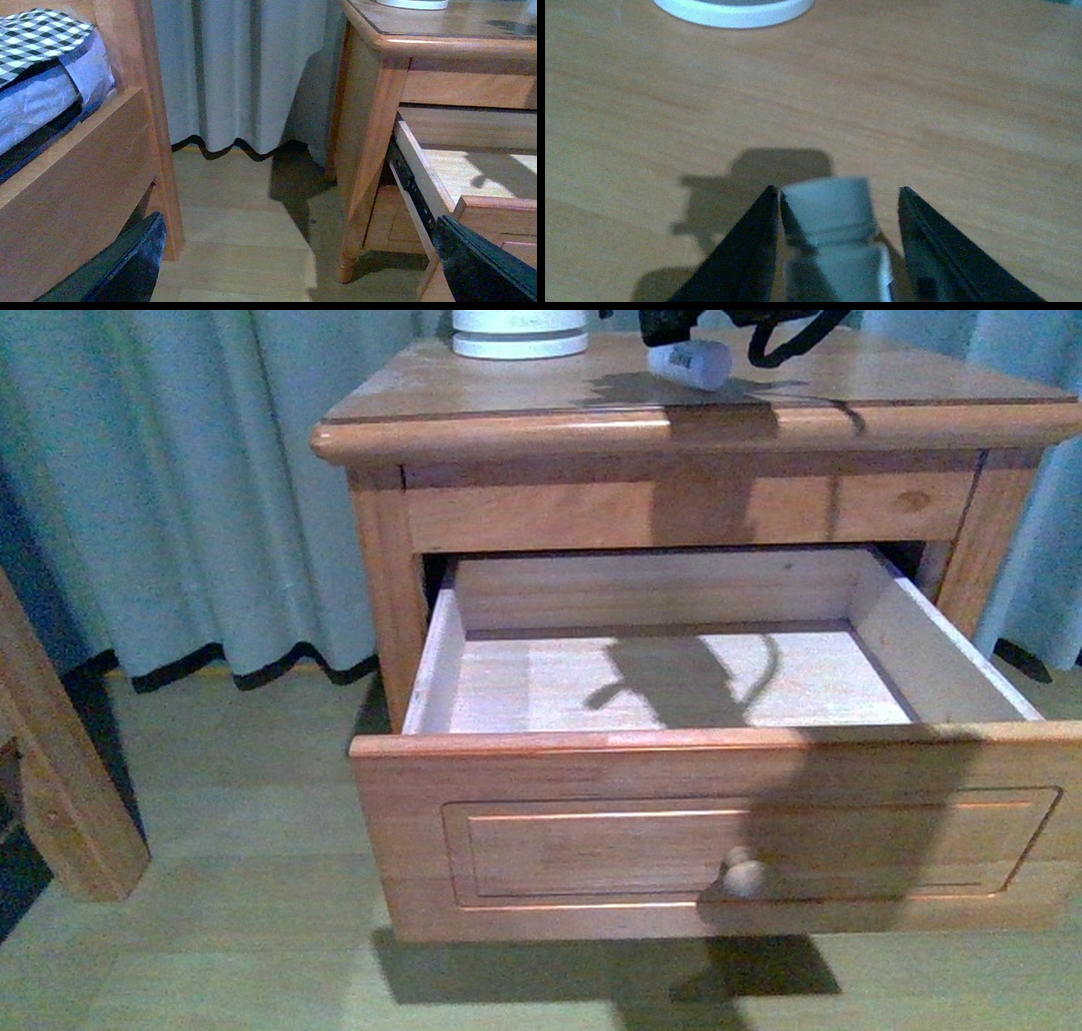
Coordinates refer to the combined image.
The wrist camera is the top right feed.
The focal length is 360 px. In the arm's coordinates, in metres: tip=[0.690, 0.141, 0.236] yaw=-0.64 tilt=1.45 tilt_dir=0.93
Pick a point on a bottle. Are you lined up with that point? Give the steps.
Bottle: pixel (831, 251)
Where the gripper would land if lowered vertically: (836, 199)
Error right in the picture: about -0.003 m
Error up in the picture: about -0.017 m
Picture right, in the arm's axes = (cos(yaw), sin(yaw)) = (cos(-0.64), sin(-0.64)) = (0.802, -0.597)
Picture up, in the arm's axes = (-sin(yaw), cos(yaw)) = (0.597, 0.802)
Move = error right * picture right + error up * picture up = -0.003 * (0.802, -0.597) + (-0.017) * (0.597, 0.802) = (-0.013, -0.012) m
Target = tip + move = (0.690, 0.141) + (-0.013, -0.012) = (0.677, 0.129) m
Distance to move = sqrt((-0.013)^2 + (-0.012)^2) = 0.018 m
Lined up (within 0.02 m)? 0.018 < 0.02, so yes
